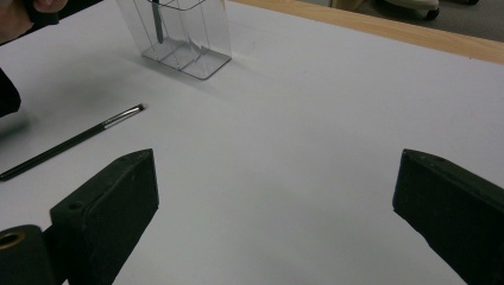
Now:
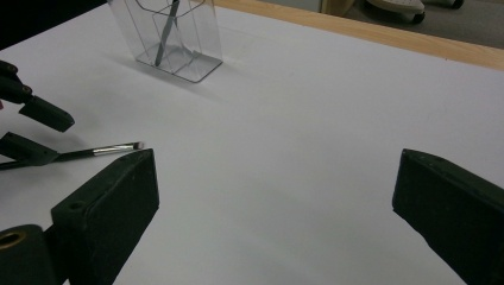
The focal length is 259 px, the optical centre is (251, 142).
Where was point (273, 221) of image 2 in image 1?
[285, 231]
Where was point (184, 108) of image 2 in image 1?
[191, 107]
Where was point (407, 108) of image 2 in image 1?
[428, 110]
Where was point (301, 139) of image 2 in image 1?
[314, 142]
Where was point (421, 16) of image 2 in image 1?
[435, 12]
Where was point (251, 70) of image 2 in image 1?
[261, 67]
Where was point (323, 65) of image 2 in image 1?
[338, 63]
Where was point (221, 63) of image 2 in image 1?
[230, 59]
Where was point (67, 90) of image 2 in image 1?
[71, 86]
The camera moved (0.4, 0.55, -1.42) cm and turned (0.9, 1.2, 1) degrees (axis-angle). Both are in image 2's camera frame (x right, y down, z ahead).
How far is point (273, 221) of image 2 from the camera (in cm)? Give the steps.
Match in image 1: (285, 231)
Lens distortion: small
Without the rotation = (285, 231) rotated by (-0.9, -1.2, -1) degrees = (281, 235)
Parallax in y = 235 - 221 = 14 px
Pixels from centre = 235 - 142 = 93 px
Depth = (focal length * move down - pixels from centre * move ahead) / parallax = (259 * 0.55 - 93 * (-1.42)) / 14 = (142.45 - (-132.06)) / 14 = 274.51 / 14 = 19.6 cm
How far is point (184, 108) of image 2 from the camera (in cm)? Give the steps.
Match in image 1: (191, 107)
Lens distortion: small
Without the rotation = (191, 107) rotated by (-0.9, -1.2, -1) degrees = (185, 112)
Parallax in y = 112 - 108 = 4 px, too small to triangulate
Depth by eye: about 29.9 cm
